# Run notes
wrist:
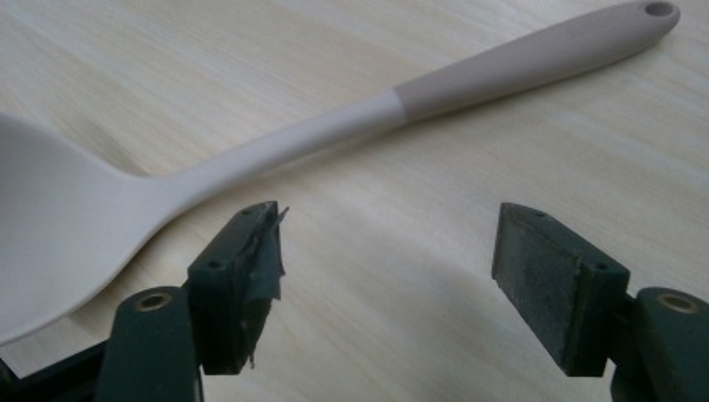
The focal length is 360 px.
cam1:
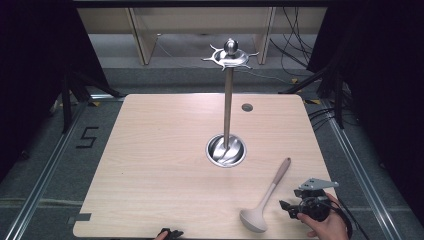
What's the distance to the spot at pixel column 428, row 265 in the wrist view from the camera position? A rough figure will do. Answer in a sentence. Its depth is about 5 inches.
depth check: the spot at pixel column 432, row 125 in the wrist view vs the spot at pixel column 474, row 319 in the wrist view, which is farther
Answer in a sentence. The spot at pixel column 432, row 125 in the wrist view is further away.
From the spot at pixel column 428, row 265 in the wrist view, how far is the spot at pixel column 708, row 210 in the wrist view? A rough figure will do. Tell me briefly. Looks like 4 inches.
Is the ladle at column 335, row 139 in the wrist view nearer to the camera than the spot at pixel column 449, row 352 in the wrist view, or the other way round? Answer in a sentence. The spot at pixel column 449, row 352 in the wrist view is closer.
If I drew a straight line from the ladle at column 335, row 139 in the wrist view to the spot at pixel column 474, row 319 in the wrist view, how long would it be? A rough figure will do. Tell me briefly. About 3 inches.
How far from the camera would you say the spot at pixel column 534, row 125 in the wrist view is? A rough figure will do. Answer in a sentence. The depth is 6 inches.
